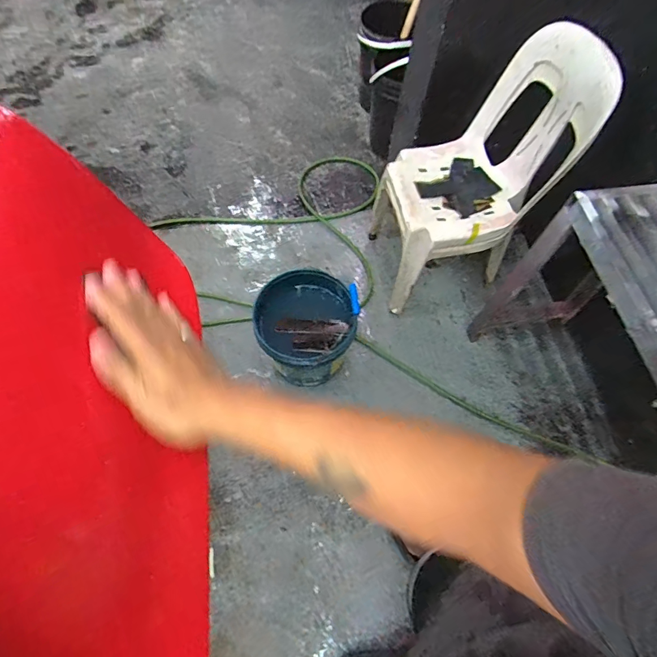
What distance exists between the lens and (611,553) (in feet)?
0.721

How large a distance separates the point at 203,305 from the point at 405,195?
864 millimetres

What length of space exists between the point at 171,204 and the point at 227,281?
0.483m

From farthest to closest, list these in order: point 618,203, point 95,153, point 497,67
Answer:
point 95,153 > point 497,67 > point 618,203

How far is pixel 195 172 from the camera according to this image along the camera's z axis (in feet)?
6.527

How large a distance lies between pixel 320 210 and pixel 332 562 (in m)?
1.395

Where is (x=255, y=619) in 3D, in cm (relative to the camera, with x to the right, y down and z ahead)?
(-20.6, 82.5, 117.5)

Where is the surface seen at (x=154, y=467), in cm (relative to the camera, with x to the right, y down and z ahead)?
(-16.0, 12.7, 38.1)

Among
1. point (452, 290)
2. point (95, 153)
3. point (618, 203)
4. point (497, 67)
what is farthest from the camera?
point (95, 153)

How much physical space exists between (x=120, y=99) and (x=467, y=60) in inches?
73.11

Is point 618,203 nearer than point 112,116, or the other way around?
point 618,203

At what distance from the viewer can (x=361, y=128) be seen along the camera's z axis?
222.8cm

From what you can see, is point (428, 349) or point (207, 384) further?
point (428, 349)

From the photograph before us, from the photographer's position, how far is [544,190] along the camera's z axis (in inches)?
46.02

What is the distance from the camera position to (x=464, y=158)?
144.9cm

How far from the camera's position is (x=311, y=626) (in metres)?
1.172

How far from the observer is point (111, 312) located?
36.2 centimetres

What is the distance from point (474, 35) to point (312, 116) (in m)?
1.117

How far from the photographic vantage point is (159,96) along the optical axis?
228.4 centimetres

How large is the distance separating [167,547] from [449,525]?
23.8 cm

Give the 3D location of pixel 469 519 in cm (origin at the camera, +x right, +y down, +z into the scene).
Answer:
(10.0, 13.7, 29.7)

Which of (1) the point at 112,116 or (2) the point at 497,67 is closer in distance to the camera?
(2) the point at 497,67

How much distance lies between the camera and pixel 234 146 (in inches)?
82.24
